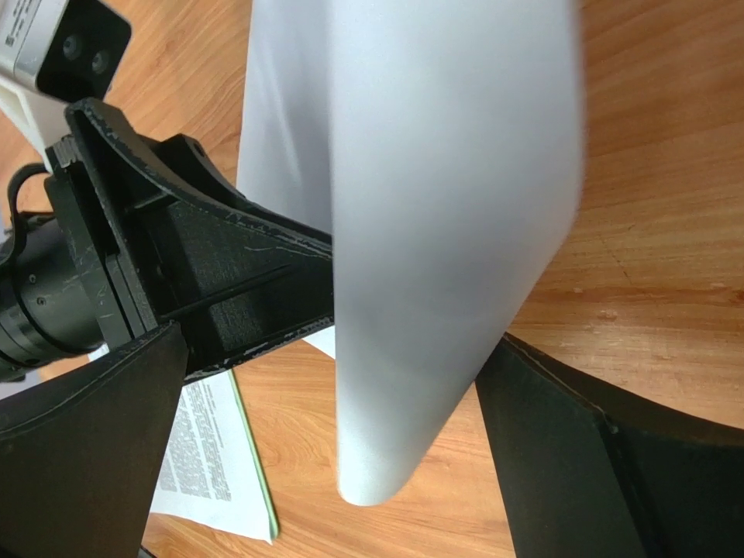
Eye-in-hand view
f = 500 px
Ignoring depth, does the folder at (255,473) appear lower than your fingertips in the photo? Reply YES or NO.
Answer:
YES
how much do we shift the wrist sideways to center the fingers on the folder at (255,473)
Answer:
left by 0.049 m
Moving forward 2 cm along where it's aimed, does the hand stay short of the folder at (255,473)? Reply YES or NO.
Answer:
YES
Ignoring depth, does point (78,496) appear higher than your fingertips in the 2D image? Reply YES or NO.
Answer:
NO
